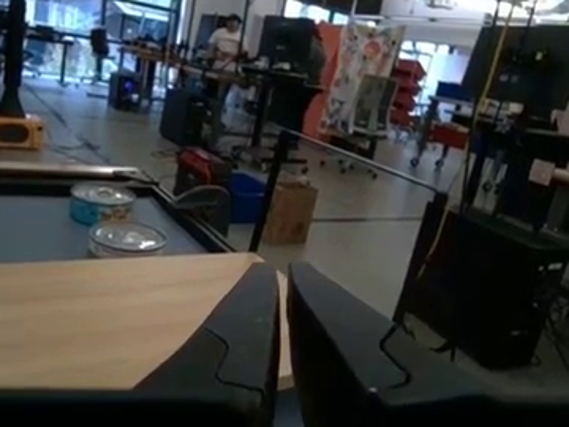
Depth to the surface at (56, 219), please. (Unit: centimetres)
About 63 cm.
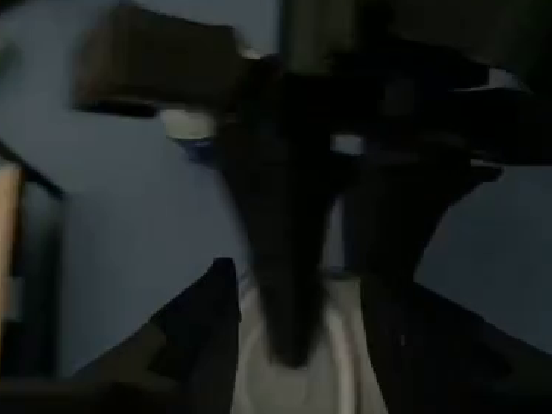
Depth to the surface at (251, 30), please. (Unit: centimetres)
About 38 cm.
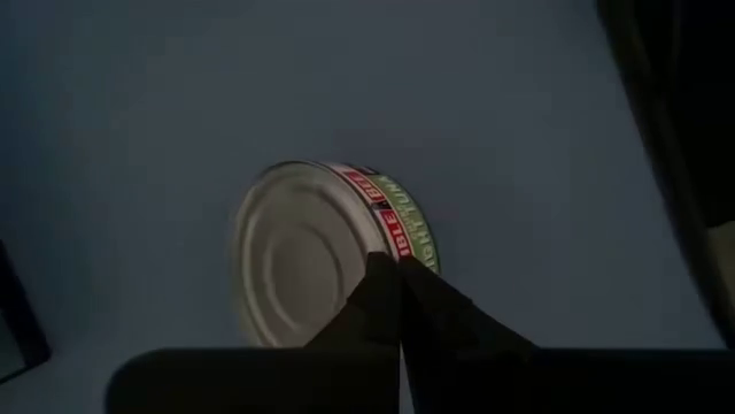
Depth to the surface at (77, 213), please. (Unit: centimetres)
About 18 cm.
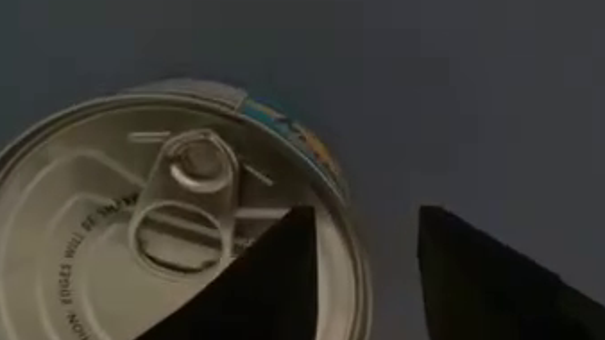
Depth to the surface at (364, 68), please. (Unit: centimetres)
About 13 cm.
